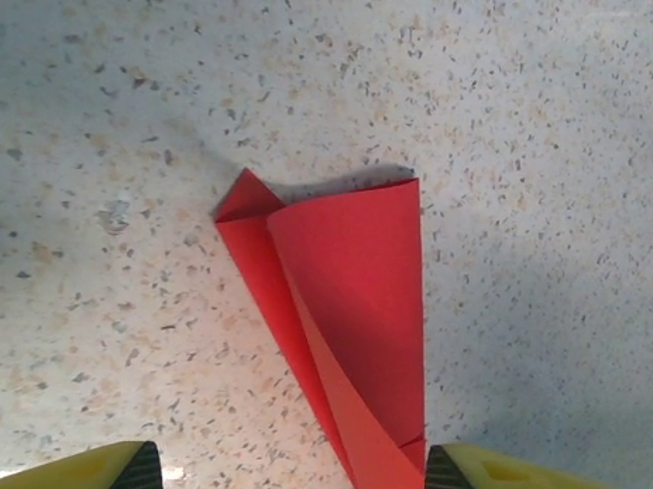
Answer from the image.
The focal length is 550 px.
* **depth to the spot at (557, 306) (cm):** 27.8
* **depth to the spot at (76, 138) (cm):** 12.1
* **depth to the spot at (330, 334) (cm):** 18.0
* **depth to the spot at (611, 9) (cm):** 25.6
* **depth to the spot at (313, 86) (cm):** 16.0
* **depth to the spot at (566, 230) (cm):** 26.8
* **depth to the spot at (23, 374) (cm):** 12.1
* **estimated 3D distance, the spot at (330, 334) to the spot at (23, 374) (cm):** 9.3
